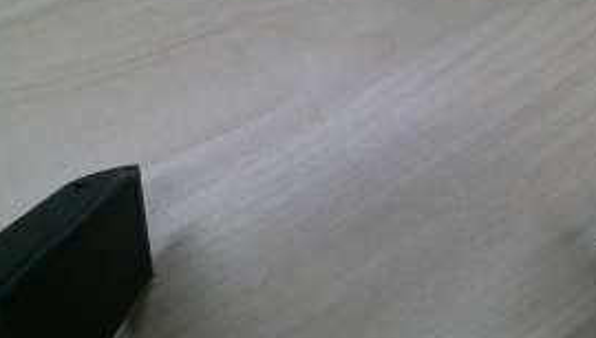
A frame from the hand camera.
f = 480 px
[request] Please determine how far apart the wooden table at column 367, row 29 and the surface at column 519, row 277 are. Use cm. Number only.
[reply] 7.2
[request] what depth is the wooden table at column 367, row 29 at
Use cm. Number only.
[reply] 12.6
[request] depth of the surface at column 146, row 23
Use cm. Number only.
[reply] 13.2
